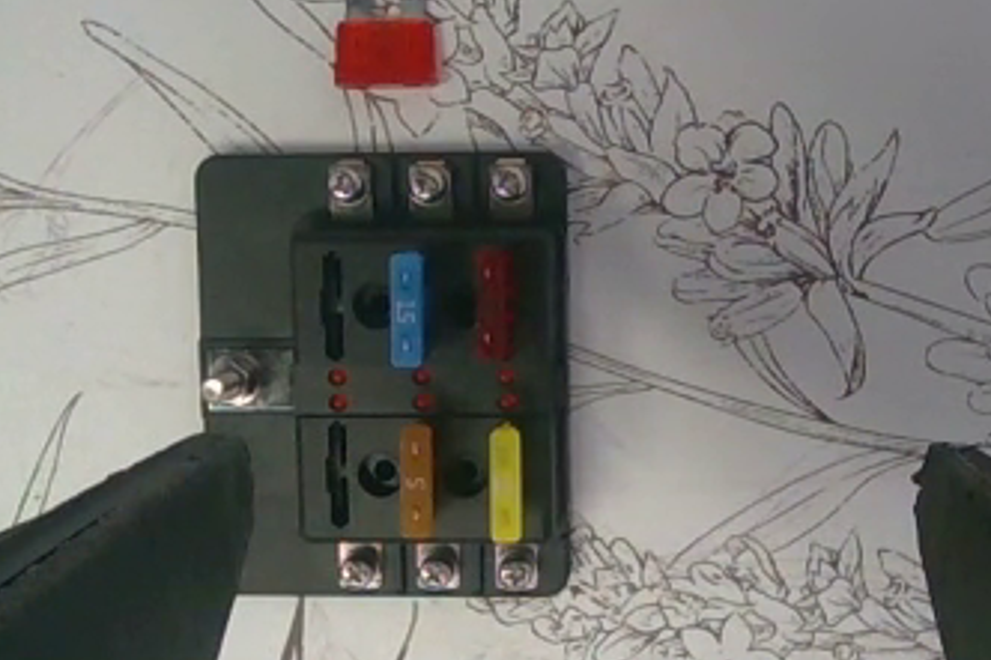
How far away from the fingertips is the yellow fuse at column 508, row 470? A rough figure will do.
2 inches
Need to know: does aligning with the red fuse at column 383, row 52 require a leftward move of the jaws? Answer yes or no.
yes
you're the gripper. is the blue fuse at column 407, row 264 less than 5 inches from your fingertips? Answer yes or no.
yes
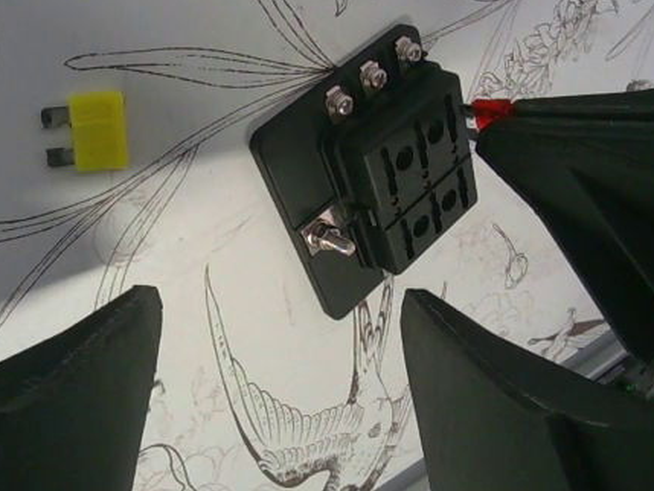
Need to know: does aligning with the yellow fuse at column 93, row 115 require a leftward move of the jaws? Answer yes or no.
yes
